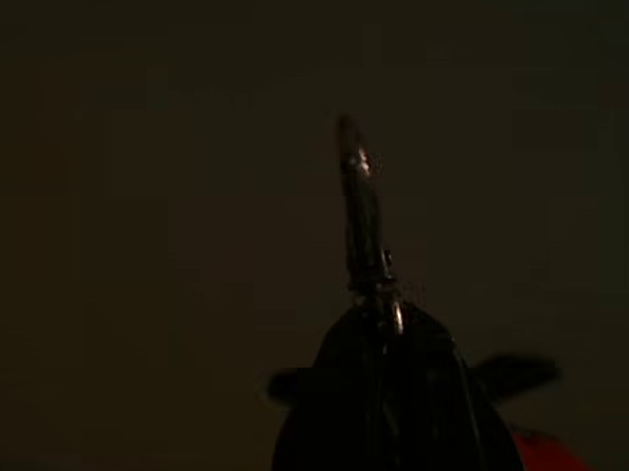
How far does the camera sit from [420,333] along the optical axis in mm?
92

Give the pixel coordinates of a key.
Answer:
[359, 205]

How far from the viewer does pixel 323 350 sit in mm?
96

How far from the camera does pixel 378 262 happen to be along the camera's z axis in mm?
104

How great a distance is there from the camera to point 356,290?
10.7 centimetres

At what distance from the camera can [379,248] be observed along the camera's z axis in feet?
0.35
